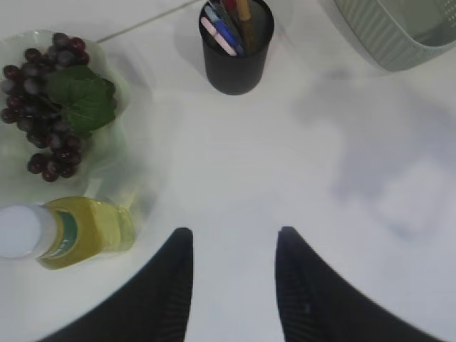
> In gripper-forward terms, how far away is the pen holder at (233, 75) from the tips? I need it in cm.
32.9
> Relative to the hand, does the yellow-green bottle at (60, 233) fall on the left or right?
left
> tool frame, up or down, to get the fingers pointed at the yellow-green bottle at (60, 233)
down
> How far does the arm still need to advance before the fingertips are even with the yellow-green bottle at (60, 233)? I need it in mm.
128
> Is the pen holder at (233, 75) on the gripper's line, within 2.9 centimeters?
Yes
